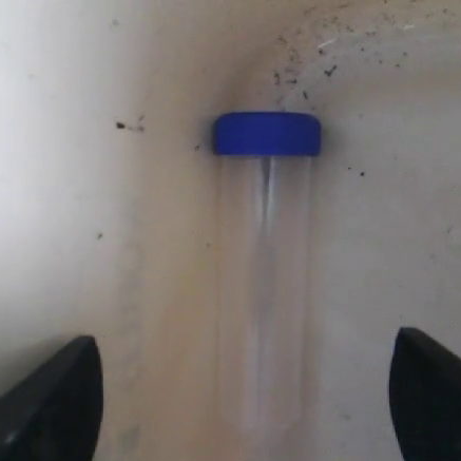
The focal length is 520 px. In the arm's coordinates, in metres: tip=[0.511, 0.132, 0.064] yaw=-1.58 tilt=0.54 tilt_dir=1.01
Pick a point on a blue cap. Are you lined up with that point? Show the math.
Blue cap: at (292, 129)
Going straight down, the gripper lands at: (321, 314)
Gap right in the image ≈ -0.004 m
Gap up in the image ≈ 0.059 m
Image right, in the arm's axes = (cos(yaw), sin(yaw)) = (cos(-1.58), sin(-1.58)) = (-0.009, -1.000)
Image up, in the arm's axes = (-sin(yaw), cos(yaw)) = (1.000, -0.009)
Move = gap right · image right + gap up · image up = -0.004 · (-0.009, -1.000) + 0.059 · (1.000, -0.009) = (0.059, 0.003) m
Goal = tip + move = (0.511, 0.132) + (0.059, 0.003) = (0.570, 0.135) m
Length of the move = √(0.059² + 0.003²) = 0.059 m
Lined up (within 0.02 m)? 0.059 ≥ 0.02, so no
